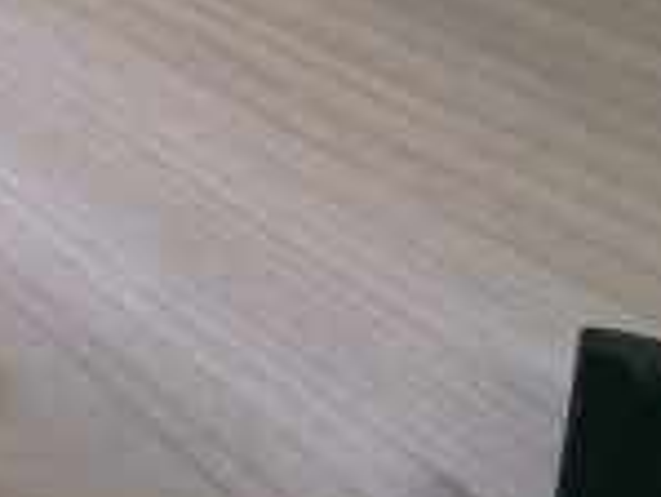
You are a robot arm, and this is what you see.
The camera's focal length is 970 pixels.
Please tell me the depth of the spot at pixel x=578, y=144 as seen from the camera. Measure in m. 0.149
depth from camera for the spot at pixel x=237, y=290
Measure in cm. 12.1
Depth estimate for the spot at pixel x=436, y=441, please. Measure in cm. 11.7
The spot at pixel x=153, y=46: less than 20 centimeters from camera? Yes.
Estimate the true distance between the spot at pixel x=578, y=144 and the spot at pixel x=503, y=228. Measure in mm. 21
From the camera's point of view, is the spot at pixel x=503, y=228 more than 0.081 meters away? Yes.
